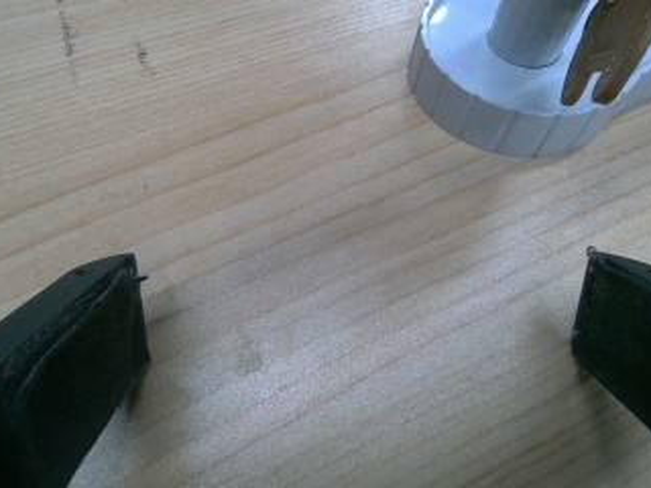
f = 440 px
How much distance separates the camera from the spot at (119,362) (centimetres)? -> 7.5 cm
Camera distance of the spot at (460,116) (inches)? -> 4.6 in
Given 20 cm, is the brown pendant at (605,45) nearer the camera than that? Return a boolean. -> true
